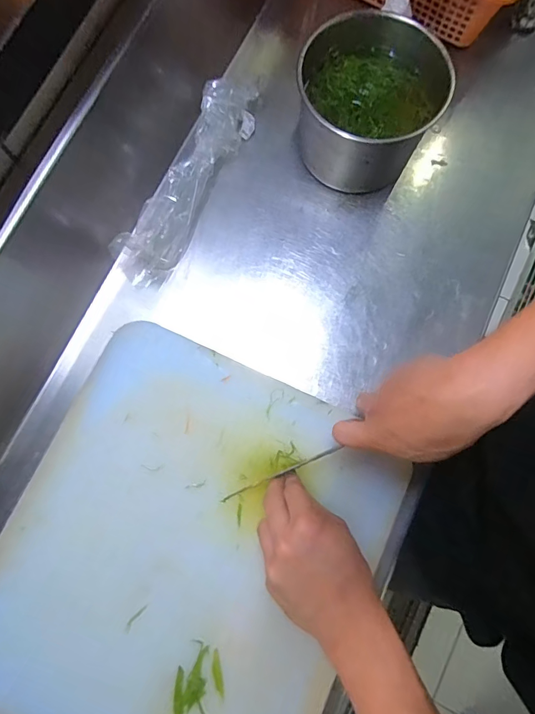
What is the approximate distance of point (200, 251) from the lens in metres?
0.49

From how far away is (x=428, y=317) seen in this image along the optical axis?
1.566ft

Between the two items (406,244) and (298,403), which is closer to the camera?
(298,403)

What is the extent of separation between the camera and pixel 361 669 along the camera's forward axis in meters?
0.28

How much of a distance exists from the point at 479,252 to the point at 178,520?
455 mm

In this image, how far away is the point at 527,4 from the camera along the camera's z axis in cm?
51.7

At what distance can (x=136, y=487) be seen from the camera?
1.338 ft

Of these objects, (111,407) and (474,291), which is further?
(474,291)

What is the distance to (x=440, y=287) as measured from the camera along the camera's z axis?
1.590 feet

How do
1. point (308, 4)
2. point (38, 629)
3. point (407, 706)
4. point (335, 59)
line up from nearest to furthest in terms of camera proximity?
point (407, 706) < point (38, 629) < point (335, 59) < point (308, 4)

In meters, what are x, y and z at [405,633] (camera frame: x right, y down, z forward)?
(0.205, 0.410, 0.612)

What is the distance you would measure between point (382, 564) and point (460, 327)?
0.888ft

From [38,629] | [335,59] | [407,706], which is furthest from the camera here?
[335,59]

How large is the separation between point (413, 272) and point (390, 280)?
2.9 cm

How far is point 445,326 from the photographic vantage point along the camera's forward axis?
475 millimetres

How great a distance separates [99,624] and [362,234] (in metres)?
0.49

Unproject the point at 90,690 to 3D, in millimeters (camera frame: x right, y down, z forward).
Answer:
(-157, 294, 364)

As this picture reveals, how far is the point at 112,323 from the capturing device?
46.9cm

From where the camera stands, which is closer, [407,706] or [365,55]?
[407,706]

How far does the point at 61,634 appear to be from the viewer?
0.37 m

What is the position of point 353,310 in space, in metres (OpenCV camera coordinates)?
(0.099, -0.054, 0.478)

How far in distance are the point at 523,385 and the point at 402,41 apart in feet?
1.29

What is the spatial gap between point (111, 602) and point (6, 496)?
0.529ft
